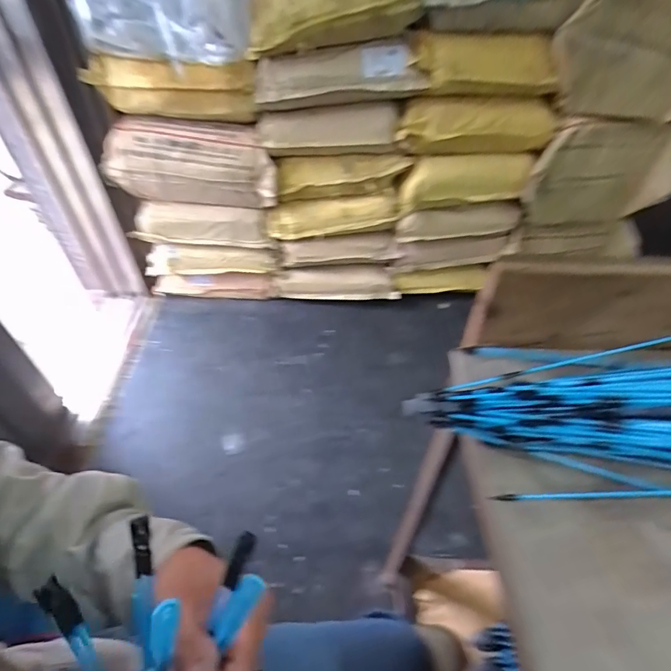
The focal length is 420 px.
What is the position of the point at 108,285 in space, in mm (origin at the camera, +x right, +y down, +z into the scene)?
(-790, -176, 1478)

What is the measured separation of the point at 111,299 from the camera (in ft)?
4.929

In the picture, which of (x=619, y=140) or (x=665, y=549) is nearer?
(x=665, y=549)

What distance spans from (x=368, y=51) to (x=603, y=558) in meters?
1.095

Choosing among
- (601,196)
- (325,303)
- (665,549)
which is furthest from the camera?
(325,303)

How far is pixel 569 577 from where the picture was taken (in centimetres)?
27.6

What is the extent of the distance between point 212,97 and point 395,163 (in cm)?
51.6

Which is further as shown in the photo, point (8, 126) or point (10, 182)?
point (10, 182)

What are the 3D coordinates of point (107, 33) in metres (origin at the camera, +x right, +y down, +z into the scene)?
(-0.530, -0.701, 0.984)

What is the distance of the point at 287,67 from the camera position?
100.7cm

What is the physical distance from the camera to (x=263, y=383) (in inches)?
49.86

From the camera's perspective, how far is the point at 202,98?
3.614 ft

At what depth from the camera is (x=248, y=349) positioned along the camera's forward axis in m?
1.364

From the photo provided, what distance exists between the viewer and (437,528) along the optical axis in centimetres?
100.5

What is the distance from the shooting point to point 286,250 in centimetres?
139.7

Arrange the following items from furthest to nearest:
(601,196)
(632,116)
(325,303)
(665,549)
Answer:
1. (325,303)
2. (601,196)
3. (632,116)
4. (665,549)

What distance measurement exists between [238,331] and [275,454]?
48.0 centimetres

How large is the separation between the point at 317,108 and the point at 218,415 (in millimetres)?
878

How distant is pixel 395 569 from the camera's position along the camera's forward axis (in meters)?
0.826

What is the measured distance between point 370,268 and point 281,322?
0.351 m

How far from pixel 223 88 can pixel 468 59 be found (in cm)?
61.1

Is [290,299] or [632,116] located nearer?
[632,116]

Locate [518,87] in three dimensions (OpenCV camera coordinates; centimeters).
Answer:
(45.1, -61.1, 104.6)
